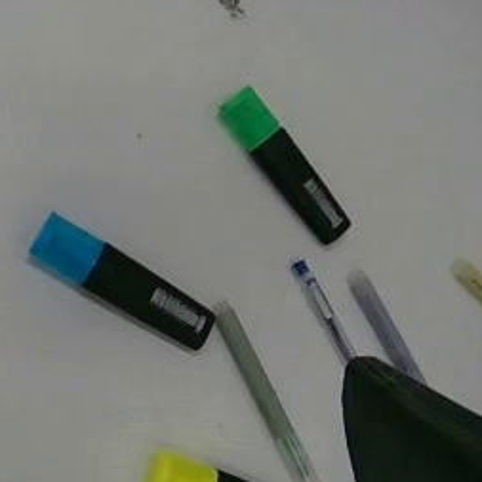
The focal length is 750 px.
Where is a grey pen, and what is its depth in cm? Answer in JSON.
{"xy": [231, 328], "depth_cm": 40.8}
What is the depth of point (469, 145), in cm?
50.8
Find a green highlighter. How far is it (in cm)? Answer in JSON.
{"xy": [248, 117], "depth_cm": 43.4}
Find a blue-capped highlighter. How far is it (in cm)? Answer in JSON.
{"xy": [86, 261], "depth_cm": 37.8}
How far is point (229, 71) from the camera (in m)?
0.46
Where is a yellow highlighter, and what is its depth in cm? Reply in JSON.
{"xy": [467, 275], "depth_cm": 47.2}
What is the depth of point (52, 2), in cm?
42.5
